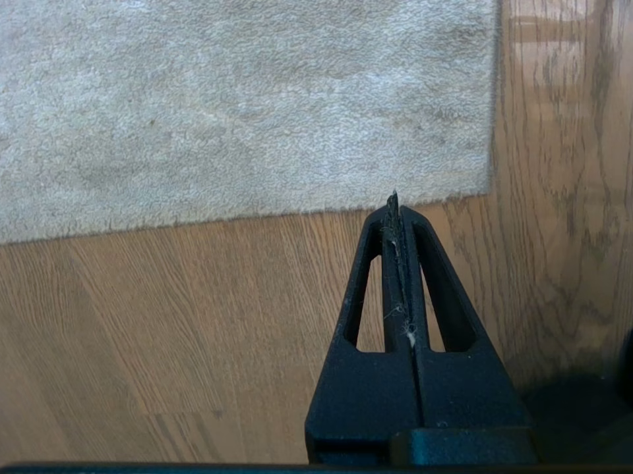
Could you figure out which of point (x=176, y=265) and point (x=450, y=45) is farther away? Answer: point (x=176, y=265)
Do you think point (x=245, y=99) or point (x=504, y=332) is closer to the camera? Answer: point (x=245, y=99)
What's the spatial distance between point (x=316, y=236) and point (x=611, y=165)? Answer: 32 centimeters
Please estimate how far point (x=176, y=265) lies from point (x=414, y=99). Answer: 33 centimeters
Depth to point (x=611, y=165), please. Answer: 41 centimeters
